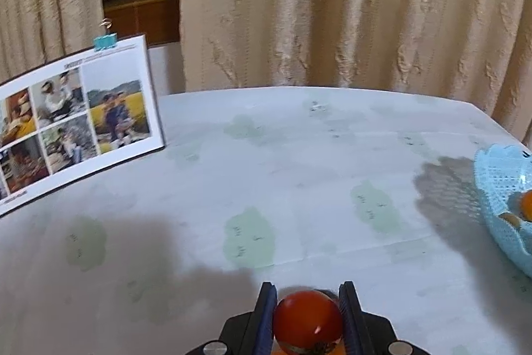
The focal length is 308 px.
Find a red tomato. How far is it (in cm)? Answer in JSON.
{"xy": [307, 319], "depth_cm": 10.3}
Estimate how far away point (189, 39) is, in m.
0.501
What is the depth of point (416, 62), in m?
0.751
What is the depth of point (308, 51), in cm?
66.0
